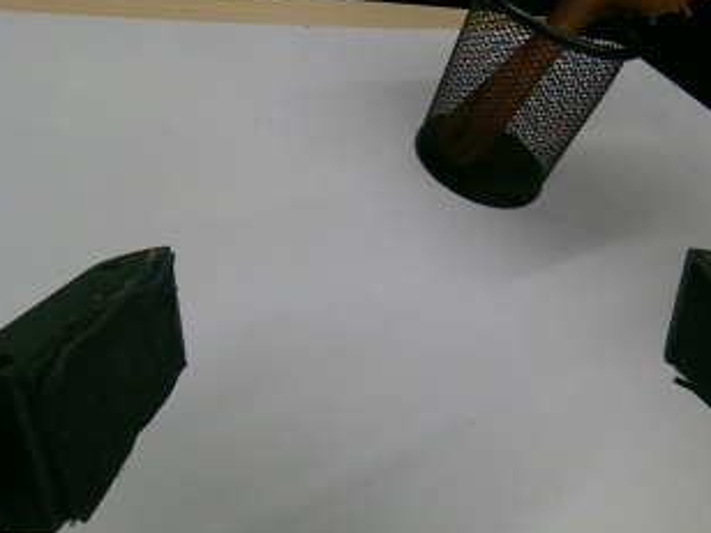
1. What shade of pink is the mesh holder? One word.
Black
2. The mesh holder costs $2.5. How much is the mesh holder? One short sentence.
The mesh holder costs $2.5.
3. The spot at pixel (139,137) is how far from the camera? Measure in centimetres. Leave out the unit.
24.4
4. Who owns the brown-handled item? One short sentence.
I can't tell who owns it from the photo.
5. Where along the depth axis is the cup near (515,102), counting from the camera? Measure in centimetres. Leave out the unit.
23.8
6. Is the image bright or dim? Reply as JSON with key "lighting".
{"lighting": "dim"}
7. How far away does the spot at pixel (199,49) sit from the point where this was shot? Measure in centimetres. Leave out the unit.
31.0
